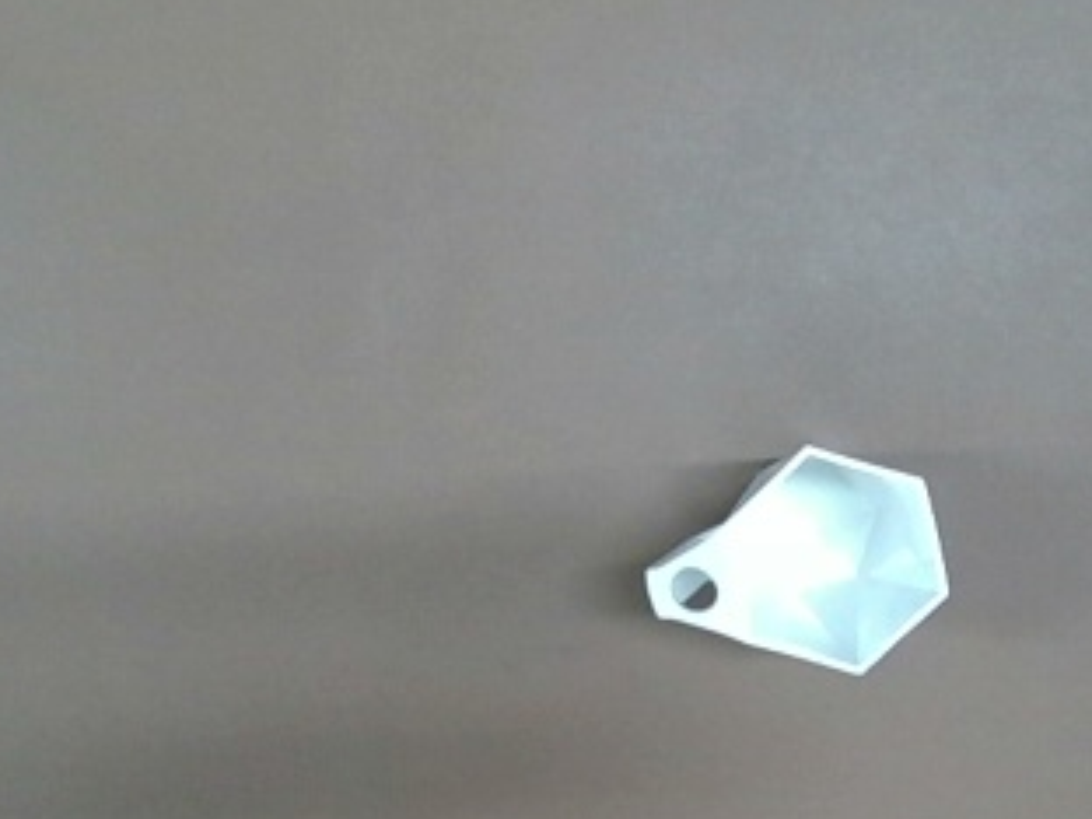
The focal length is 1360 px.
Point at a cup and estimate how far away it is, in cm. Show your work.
Position in the image: (824, 554)
Edge pixels: (713, 527), (945, 593)
Size in pixels = √((945 - 713)² + (593 - 527)²) = 241 px
Real size ≈ 9.8 cm
Depth = focal length · real size / size in pixels = 1360 · 9.8 / 241 = 55.3 cm
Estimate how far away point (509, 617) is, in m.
0.60
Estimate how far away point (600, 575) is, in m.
0.60
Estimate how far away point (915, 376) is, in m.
0.58
